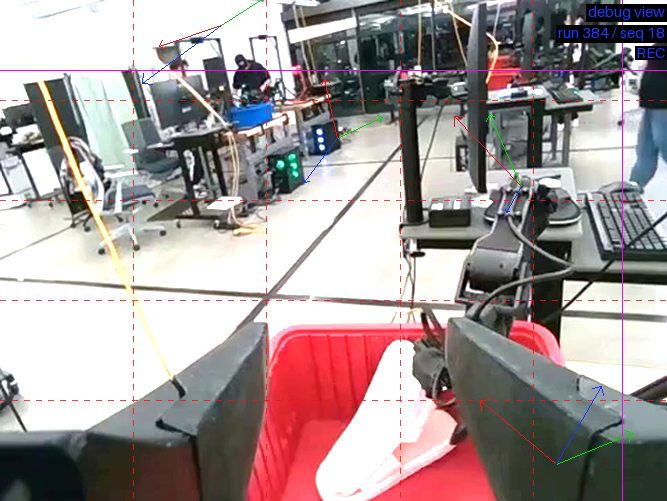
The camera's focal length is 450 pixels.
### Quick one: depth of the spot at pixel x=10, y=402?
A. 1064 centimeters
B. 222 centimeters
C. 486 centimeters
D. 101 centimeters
B

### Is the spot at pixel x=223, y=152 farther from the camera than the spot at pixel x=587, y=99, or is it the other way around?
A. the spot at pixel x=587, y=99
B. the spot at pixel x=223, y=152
B

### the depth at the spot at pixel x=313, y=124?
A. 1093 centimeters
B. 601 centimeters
B

